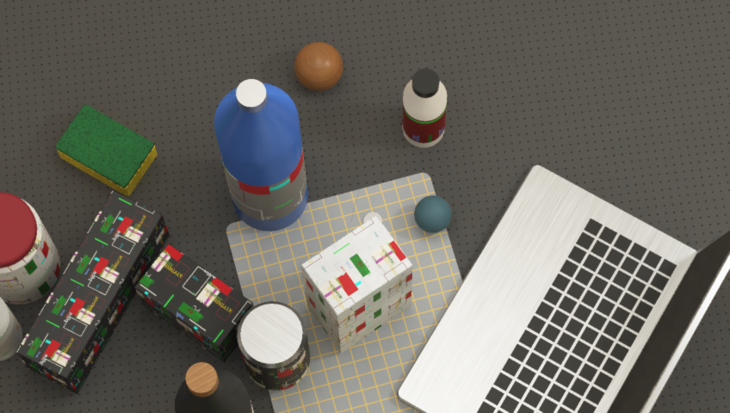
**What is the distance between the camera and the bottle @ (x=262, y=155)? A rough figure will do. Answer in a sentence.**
Seen from the camera, the bottle @ (x=262, y=155) lies at a depth of 1.9 metres.

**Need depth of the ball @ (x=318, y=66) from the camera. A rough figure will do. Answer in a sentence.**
The camera is separated from the ball @ (x=318, y=66) by 2.2 metres.

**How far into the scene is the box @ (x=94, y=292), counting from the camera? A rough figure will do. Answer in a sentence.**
The scene depth at the box @ (x=94, y=292) is 2.1 metres.

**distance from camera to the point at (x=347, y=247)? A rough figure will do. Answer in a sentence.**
Along the camera's viewing axis, the point at (x=347, y=247) is 2.0 metres out.

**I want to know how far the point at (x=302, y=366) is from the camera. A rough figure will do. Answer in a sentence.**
The point at (x=302, y=366) lies at roughly 2.1 metres from the camera.

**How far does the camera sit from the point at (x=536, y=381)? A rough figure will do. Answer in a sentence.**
In this image, the depth of the point at (x=536, y=381) is roughly 2.1 metres.

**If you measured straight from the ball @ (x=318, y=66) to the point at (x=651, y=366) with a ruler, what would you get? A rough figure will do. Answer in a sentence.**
Between the ball @ (x=318, y=66) and the point at (x=651, y=366), the distance is 0.5 metres.

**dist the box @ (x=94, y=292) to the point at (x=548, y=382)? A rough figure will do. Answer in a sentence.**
The box @ (x=94, y=292) and the point at (x=548, y=382) sit about 0.5 metres from each other.

